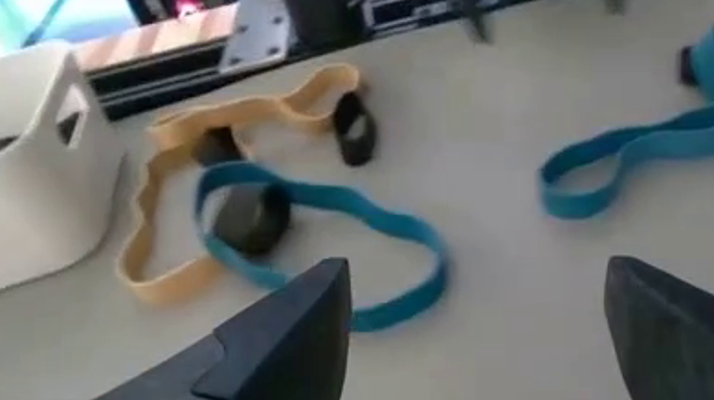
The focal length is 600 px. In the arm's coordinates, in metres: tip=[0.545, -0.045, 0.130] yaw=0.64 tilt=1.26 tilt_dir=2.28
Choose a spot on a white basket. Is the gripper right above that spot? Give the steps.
White basket: pixel (32, 222)
Spot straight below the gripper: below the image
Error right in the image: about -0.234 m
Error up in the image: about 0.153 m
Image right, in the arm's axes = (cos(yaw), sin(yaw)) = (cos(0.64), sin(0.64)) = (0.802, 0.597)
Image up, in the arm's axes = (-sin(yaw), cos(yaw)) = (-0.597, 0.802)
Move = error right * image right + error up * image up = -0.234 * (0.802, 0.597) + 0.153 * (-0.597, 0.802) = (-0.279, -0.017) m
Target = tip + move = (0.545, -0.045) + (-0.279, -0.017) = (0.266, -0.062) m
Distance to move = sqrt((-0.279)^2 + (-0.017)^2) = 0.280 m
Lined up (within 0.02 m)? 0.280 >= 0.02, so no
